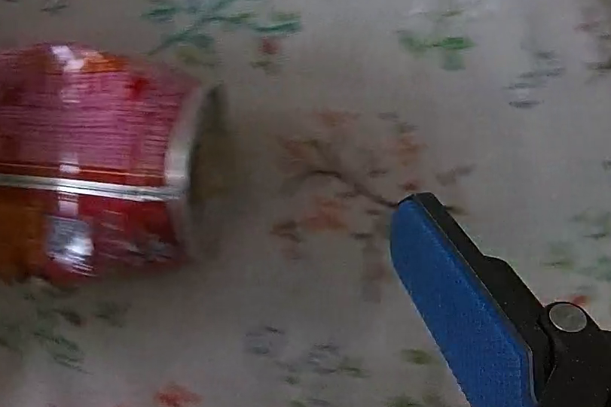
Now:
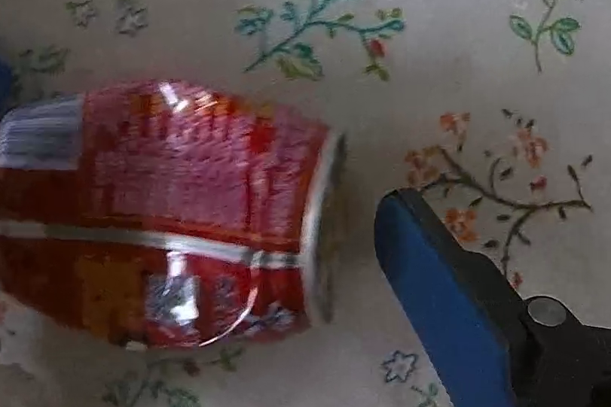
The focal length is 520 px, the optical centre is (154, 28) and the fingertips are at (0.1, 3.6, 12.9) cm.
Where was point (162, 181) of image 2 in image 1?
[55, 131]
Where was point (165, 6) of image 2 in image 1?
out of view
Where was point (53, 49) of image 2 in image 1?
out of view
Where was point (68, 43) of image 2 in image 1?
out of view
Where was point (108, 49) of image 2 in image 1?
[31, 24]
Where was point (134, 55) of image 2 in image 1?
[53, 31]
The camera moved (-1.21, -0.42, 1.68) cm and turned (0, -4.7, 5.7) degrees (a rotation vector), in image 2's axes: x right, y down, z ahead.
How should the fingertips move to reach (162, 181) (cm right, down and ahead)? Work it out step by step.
Same point in image 1: (55, 131)
Lens distortion: too large to triangulate
Depth ~ 10.0 cm
Right of the camera = (x - centre x) * depth / focal length = (162 - 154) * 10.0 / 520 = 0.2 cm
Down from the camera = (y - centre y) * depth / focal length = (181 - 28) * 10.0 / 520 = 2.9 cm
From the fingertips = (right, down, depth) - fingertips = (0.2, 2.9, 10.0) - (0.1, 3.6, 12.9) = (0.1, -0.7, -2.9) cm
If I closed now, would that point be between the fingertips? maybe
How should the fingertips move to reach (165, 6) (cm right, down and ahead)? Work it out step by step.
Same point in image 1: out of view, so can't triangulate
Depth ~ 14.1 cm
Right of the camera = (x - centre x) * depth / focal length = (165 - 154) * 14.1 / 520 = 0.3 cm
Down from the camera = (y - centre y) * depth / focal length = (6 - 28) * 14.1 / 520 = -0.6 cm
From the fingertips = (right, down, depth) - fingertips = (0.3, -0.6, 14.1) - (0.1, 3.6, 12.9) = (0.2, -4.2, 1.2) cm
If I closed now, would that point be between the fingertips? no
